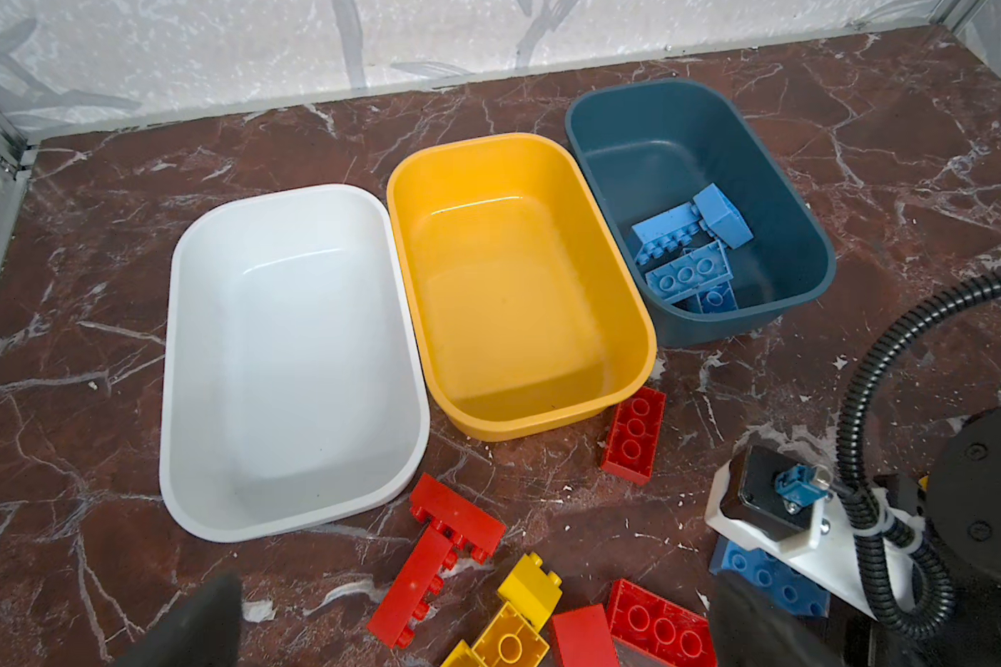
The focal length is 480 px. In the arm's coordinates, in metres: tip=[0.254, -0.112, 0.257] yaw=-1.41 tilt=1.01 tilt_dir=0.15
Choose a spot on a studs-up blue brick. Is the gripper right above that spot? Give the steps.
Studs-up blue brick: pixel (793, 592)
Where the gripper would land: (464, 630)
Error right in the picture: about 0.208 m
Error up in the picture: about 0.017 m
Picture right, in the arm's axes = (cos(yaw), sin(yaw)) = (cos(-1.41), sin(-1.41)) = (0.160, -0.987)
Picture up, in the arm's axes = (-sin(yaw), cos(yaw)) = (0.987, 0.160)
Move = error right * picture right + error up * picture up = 0.208 * (0.160, -0.987) + 0.017 * (0.987, 0.160) = (0.050, -0.203) m
Goal = tip + move = (0.254, -0.112) + (0.050, -0.203) = (0.304, -0.315) m
Length of the move = sqrt(0.050^2 + (-0.203)^2) = 0.209 m
Lined up (within 0.02 m)? 0.209 >= 0.02, so no
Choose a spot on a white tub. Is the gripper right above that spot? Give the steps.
White tub: pixel (294, 387)
Where the gripper would land: (464, 630)
Error right in the picture: about -0.134 m
Error up in the picture: about 0.156 m
Picture right, in the arm's axes = (cos(yaw), sin(yaw)) = (cos(-1.41), sin(-1.41)) = (0.160, -0.987)
Picture up, in the arm's axes = (-sin(yaw), cos(yaw)) = (0.987, 0.160)
Move = error right * picture right + error up * picture up = -0.134 * (0.160, -0.987) + 0.156 * (0.987, 0.160) = (0.133, 0.157) m
Goal = tip + move = (0.254, -0.112) + (0.133, 0.157) = (0.387, 0.045) m
Length of the move = sqrt(0.133^2 + 0.157^2) = 0.206 m
Lined up (within 0.02 m)? 0.206 >= 0.02, so no
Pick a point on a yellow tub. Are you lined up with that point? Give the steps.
Yellow tub: pixel (527, 307)
Where the gripper would land: (464, 630)
Error right in the picture: about 0.055 m
Error up in the picture: about 0.225 m
Picture right, in the arm's axes = (cos(yaw), sin(yaw)) = (cos(-1.41), sin(-1.41)) = (0.160, -0.987)
Picture up, in the arm's axes = (-sin(yaw), cos(yaw)) = (0.987, 0.160)
Move = error right * picture right + error up * picture up = 0.055 * (0.160, -0.987) + 0.225 * (0.987, 0.160) = (0.231, -0.018) m
Goal = tip + move = (0.254, -0.112) + (0.231, -0.018) = (0.485, -0.130) m
Length of the move = sqrt(0.231^2 + (-0.018)^2) = 0.232 m
Lined up (within 0.02 m)? 0.232 >= 0.02, so no
